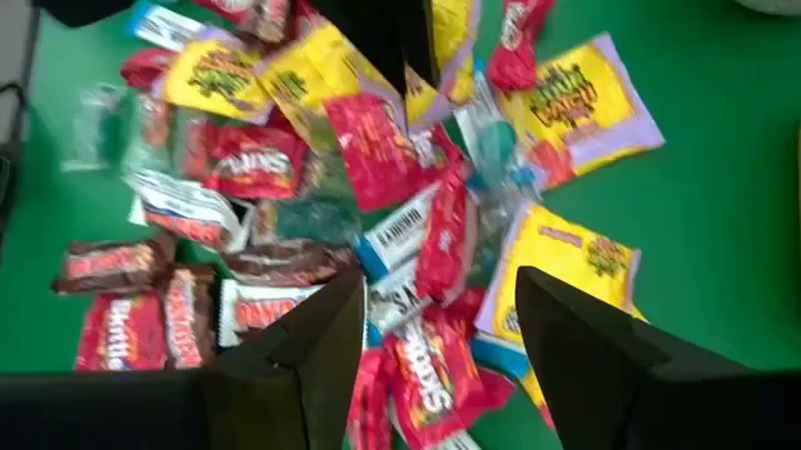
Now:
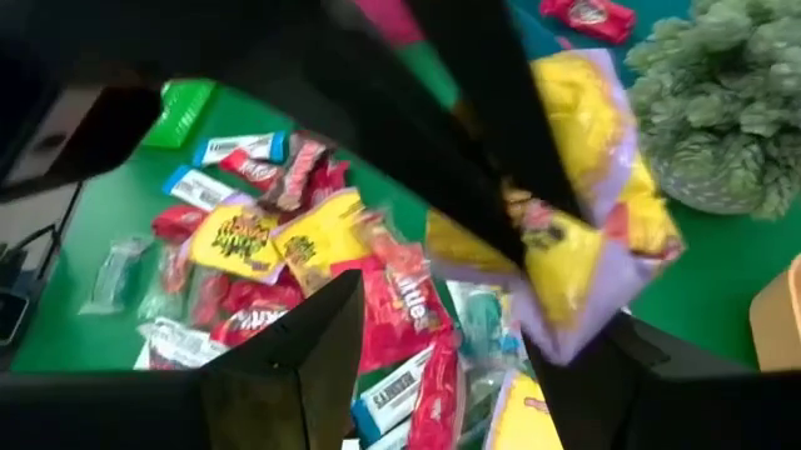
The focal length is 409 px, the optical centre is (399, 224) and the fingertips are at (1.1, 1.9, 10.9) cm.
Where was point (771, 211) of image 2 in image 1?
out of view
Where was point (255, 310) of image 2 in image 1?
[246, 154]
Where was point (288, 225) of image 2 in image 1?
[272, 60]
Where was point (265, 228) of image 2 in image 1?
[247, 64]
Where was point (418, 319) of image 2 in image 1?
[424, 155]
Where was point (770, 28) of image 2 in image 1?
out of view
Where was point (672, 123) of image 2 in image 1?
out of view
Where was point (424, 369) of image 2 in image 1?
[432, 202]
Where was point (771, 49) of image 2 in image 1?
out of view
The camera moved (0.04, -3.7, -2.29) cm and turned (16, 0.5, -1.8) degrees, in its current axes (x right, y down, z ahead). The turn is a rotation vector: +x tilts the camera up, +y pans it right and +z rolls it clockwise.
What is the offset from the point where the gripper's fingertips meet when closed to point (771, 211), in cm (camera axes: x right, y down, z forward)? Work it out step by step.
Match in image 1: out of view, so can't triangulate
Depth ≈ 21.9 cm
Right of the camera ≈ 20.2 cm
Down from the camera ≈ -0.7 cm
From the fingertips = (right, down, depth) − fingertips = (20.2, -0.7, 21.9) − (1.1, 1.9, 10.9) = (19.1, -2.6, 11.0) cm
If I closed now, would that point be between the fingertips? no
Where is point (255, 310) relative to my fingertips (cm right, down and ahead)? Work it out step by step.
Match in image 1: (246, 154)
Lens distortion: small
Corrected for the turn = (246, 154) rotated by (-16, -0.5, 1.8) degrees = (244, 264)
Parallax in y = 264 − 310 = -46 px
Pixels from centre = 264 − 224 = 40 px
Depth = (focal length × move down − pixels from centre × move ahead) ÷ parallax = (409 × (-3.7) − 40 × (-2.29)) ÷ (-46) = (-1513.3 − (-91.6)) ÷ (-46) = -1421.7 ÷ (-46) = 30.9 cm
Right of the camera = (x − centre x) × depth ÷ focal length = (255 − 399) × 30.9 ÷ 409 = -10.9 cm
Down from the camera = (y − centre y) × depth ÷ focal length = (310 − 224) × 30.9 ÷ 409 = 6.5 cm
From the fingertips = (right, down, depth) − fingertips = (-10.9, 6.5, 30.9) − (1.1, 1.9, 10.9) = (-12.0, 4.6, 20.0) cm
If I closed now, would that point be between the fingertips? no
